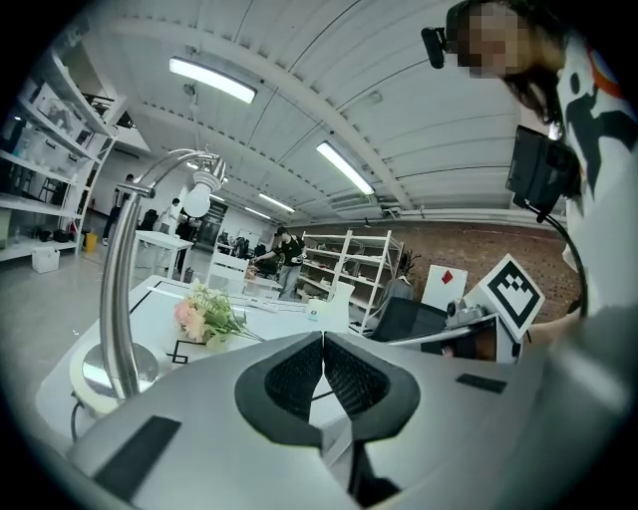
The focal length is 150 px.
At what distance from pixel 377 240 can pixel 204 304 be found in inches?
112.46

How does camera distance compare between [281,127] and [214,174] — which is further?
[281,127]

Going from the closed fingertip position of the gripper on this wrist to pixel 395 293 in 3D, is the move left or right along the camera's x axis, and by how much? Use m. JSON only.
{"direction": "right", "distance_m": 1.182}

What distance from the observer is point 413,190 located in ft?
8.14

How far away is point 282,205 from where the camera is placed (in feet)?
14.50

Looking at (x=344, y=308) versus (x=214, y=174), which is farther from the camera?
(x=344, y=308)

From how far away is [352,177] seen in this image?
2208 mm

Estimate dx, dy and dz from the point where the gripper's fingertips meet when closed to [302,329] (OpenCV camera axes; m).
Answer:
(-0.075, 0.203, 0.394)

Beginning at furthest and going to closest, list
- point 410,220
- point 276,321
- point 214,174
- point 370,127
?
point 410,220 → point 370,127 → point 276,321 → point 214,174

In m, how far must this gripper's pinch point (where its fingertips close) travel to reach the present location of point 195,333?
0.26

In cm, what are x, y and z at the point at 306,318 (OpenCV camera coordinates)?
(-6.5, 26.6, 62.8)

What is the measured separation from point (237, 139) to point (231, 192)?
2.51 metres

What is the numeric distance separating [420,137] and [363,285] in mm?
2892

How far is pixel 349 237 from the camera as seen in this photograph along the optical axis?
3.22 m

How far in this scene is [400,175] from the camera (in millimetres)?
2258

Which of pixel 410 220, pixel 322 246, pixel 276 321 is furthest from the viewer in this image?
pixel 322 246

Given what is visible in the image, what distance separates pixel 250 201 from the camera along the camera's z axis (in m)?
4.81

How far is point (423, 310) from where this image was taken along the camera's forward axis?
0.93m

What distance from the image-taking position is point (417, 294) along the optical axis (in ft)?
8.00

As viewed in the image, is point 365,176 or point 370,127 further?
point 365,176

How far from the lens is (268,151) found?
2.64 m

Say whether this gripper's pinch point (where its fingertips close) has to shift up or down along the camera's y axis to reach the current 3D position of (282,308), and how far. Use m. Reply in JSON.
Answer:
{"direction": "down", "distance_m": 0.179}

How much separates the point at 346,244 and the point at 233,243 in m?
3.77

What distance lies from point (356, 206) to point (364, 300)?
213.4cm

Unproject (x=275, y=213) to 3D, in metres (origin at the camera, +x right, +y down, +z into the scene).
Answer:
(-1.671, -1.600, 5.267)

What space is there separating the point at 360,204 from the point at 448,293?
2.45 meters

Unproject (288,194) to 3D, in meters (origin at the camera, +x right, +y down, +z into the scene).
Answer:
(-1.029, -1.970, 4.476)
